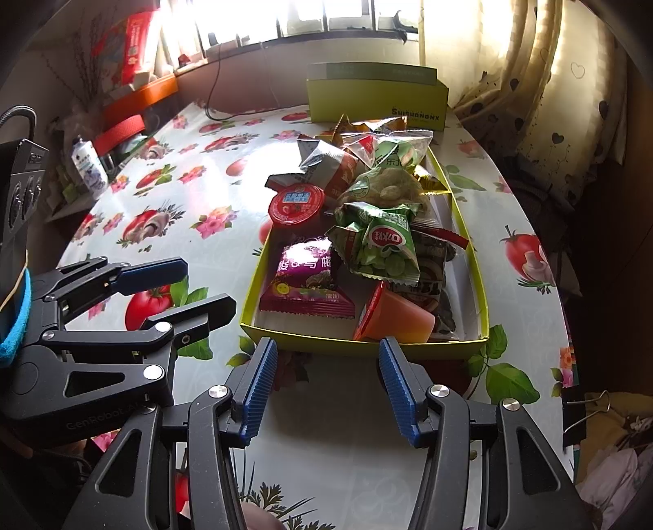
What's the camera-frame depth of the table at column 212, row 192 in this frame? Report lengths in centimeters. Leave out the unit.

30.8

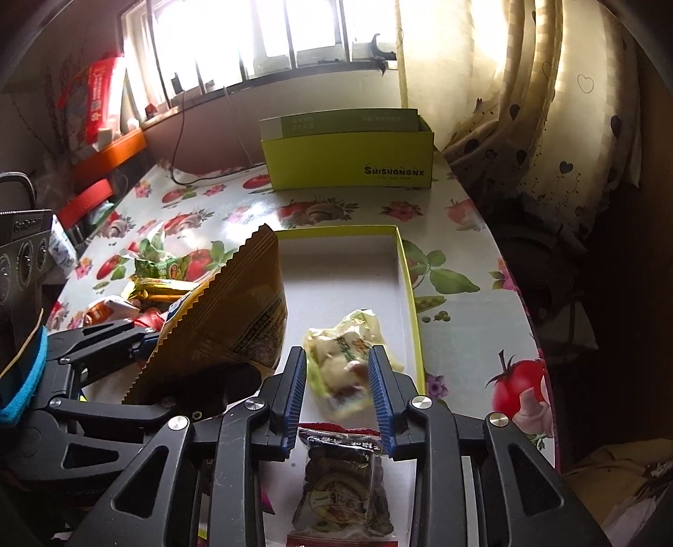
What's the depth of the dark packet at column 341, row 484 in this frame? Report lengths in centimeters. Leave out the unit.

11.3

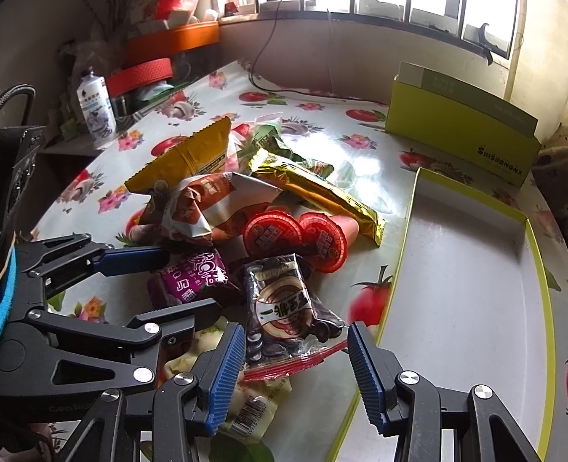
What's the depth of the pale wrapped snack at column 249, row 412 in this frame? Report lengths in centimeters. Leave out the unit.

11.7

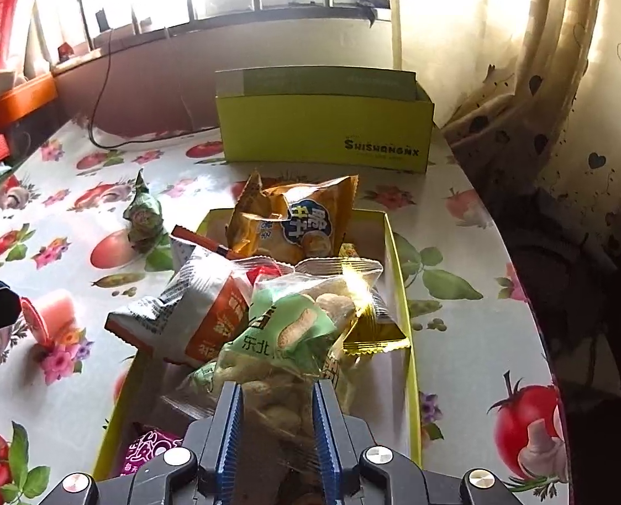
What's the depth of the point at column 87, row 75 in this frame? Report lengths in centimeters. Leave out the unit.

61.8

